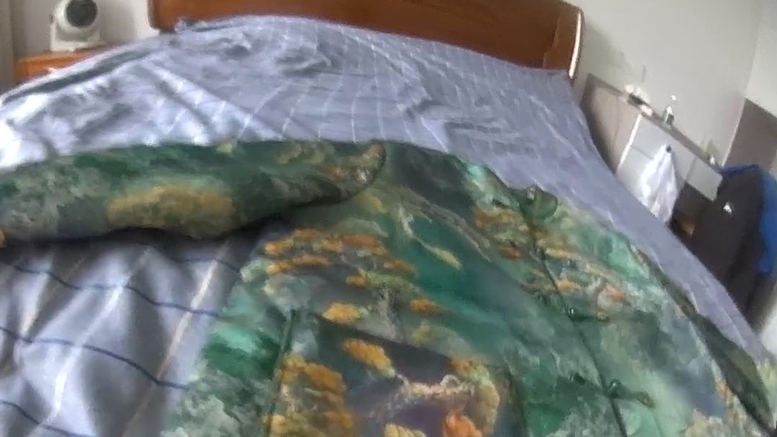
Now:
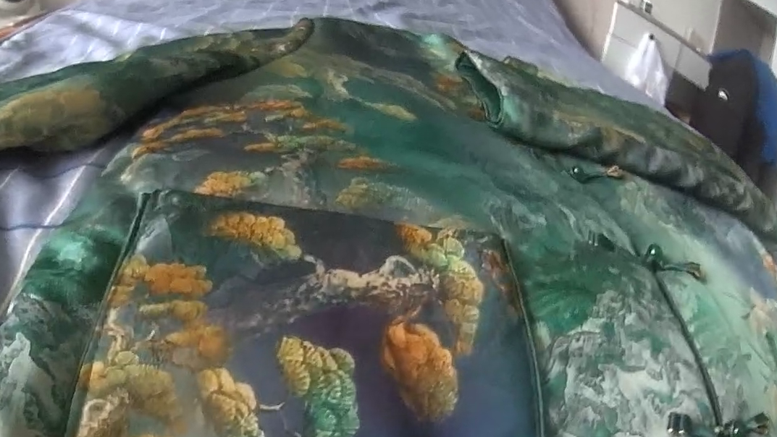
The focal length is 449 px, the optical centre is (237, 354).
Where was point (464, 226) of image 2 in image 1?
[487, 362]
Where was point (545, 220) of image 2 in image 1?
[539, 360]
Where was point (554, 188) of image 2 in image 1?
[550, 332]
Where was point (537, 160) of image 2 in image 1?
[543, 305]
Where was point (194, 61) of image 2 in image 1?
[305, 188]
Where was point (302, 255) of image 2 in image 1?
[395, 374]
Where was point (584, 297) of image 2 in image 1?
[557, 416]
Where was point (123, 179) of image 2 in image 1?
[267, 291]
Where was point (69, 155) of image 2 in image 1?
[193, 243]
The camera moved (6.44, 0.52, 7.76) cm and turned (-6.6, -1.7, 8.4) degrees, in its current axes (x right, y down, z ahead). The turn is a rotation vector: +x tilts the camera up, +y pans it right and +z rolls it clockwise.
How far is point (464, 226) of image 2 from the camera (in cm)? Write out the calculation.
In image 1: (487, 362)
Lens distortion: too large to triangulate
Depth ≈ 14.6 cm
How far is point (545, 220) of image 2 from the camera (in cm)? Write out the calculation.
In image 1: (539, 360)
Lens distortion: too large to triangulate
Depth ≈ 15.2 cm
